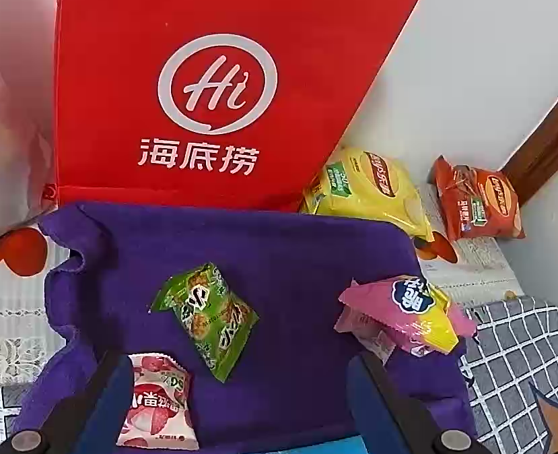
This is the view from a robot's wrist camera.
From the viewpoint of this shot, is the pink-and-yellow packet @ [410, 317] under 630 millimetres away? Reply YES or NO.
YES
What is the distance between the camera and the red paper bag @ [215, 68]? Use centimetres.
26.3 centimetres
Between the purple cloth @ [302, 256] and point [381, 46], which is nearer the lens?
point [381, 46]
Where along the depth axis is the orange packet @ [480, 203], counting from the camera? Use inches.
22.1 inches
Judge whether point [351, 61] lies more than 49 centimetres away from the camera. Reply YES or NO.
NO
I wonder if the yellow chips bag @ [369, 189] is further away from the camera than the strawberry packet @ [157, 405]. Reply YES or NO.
YES
